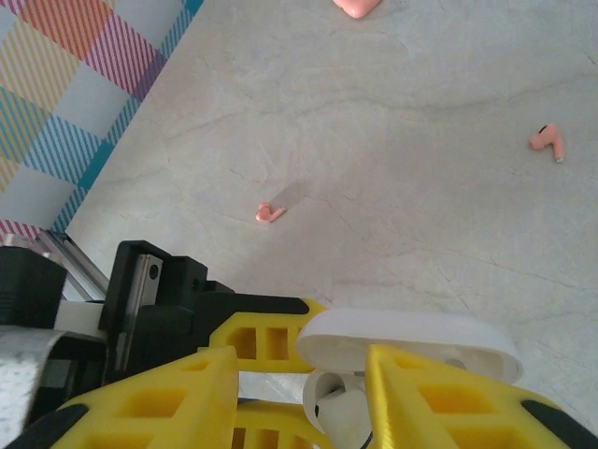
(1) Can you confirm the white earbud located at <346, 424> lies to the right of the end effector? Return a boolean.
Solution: True
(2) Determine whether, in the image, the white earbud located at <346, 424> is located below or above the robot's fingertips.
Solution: Below
